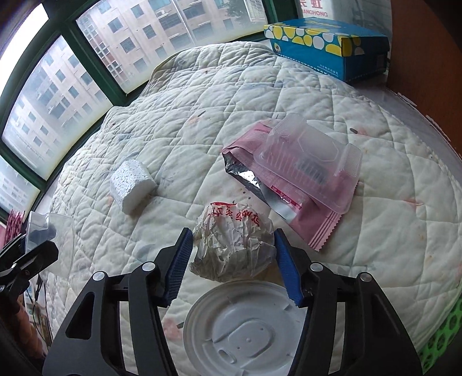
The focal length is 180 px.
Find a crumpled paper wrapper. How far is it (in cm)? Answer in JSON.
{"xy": [231, 246], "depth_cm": 9.7}
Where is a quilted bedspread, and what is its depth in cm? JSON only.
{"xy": [375, 231], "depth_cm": 10.4}
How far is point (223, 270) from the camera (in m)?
0.10
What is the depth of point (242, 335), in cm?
9.9
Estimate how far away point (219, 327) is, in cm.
10.7
